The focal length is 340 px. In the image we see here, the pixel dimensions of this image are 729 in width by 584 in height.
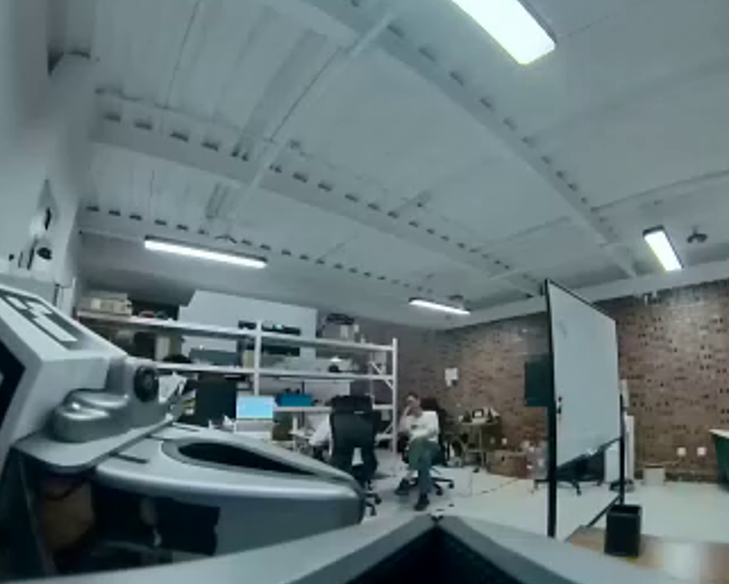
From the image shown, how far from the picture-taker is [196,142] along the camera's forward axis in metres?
2.49

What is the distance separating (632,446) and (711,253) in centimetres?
268.5

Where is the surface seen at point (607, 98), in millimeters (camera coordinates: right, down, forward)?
(1416, -1273, 1693)

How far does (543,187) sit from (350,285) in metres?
3.35

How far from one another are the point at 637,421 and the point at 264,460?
16.000 feet

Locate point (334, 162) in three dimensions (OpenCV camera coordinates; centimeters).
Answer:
(-24.9, -101.2, 271.2)

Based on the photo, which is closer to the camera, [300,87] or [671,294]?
[300,87]

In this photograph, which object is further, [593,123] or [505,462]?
[505,462]

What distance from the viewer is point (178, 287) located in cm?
447.2

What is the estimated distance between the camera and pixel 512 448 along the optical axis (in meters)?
4.44

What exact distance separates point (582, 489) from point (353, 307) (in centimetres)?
409.0

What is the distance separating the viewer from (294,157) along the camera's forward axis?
8.807 ft

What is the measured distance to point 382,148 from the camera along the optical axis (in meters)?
2.52

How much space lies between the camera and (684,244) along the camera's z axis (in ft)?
9.90

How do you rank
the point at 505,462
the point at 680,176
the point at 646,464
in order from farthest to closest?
the point at 505,462 → the point at 646,464 → the point at 680,176

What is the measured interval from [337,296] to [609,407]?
13.445ft

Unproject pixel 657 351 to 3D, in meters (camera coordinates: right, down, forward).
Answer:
(3.650, 0.641, 3.282)

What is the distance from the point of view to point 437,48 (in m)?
1.67

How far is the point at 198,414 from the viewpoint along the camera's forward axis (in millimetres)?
3027

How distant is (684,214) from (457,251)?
99.70 inches

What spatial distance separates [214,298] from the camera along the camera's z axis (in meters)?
5.61

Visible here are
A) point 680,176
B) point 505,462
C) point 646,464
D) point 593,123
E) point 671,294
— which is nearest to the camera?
point 593,123

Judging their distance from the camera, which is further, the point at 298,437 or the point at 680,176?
the point at 298,437
